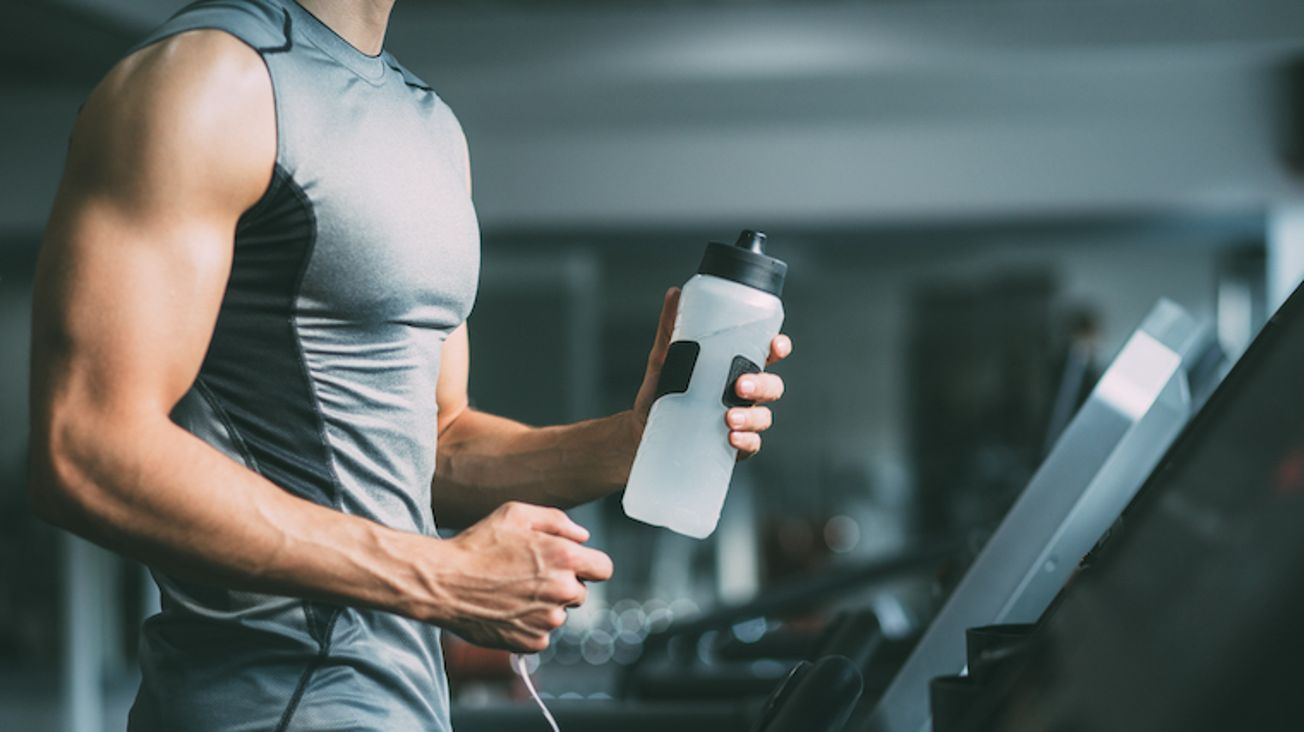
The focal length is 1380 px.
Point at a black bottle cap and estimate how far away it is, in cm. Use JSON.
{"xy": [745, 263], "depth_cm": 102.1}
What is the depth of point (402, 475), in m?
1.014
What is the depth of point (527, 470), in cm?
119.8
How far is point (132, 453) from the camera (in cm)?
82.8
